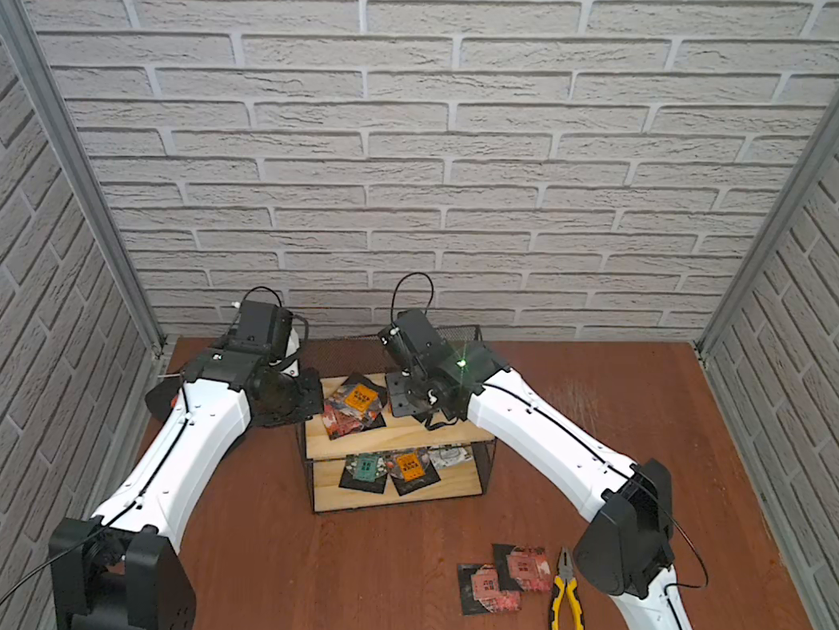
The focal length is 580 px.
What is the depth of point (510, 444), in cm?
63.9
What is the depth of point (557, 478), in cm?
59.4
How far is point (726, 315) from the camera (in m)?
1.18
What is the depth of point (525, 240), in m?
1.08
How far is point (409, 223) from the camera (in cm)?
105.5
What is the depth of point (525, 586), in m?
0.89
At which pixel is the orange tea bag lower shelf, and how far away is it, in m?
(410, 470), 1.003 m
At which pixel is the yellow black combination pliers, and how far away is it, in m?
(561, 590), 0.881 m
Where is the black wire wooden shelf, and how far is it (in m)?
(357, 454), 0.863 m
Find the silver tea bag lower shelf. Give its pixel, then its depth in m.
(445, 455), 1.026 m
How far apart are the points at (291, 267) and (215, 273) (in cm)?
15.3
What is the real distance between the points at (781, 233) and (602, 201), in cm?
31.9
